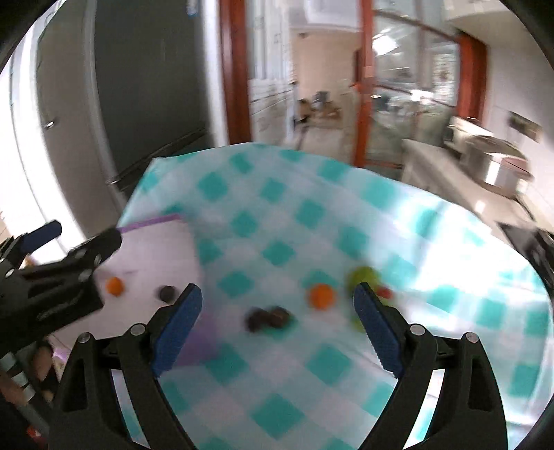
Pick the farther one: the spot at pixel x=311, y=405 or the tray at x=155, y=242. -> The tray at x=155, y=242, by depth.
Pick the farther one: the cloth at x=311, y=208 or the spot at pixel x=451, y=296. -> The cloth at x=311, y=208, by depth.
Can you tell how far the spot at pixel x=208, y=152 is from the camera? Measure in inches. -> Around 20.1 in.
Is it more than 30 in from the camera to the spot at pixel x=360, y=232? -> No.
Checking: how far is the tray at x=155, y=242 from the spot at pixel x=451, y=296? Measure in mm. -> roughly 664 mm
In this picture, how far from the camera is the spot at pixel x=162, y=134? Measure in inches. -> Around 31.7 in.
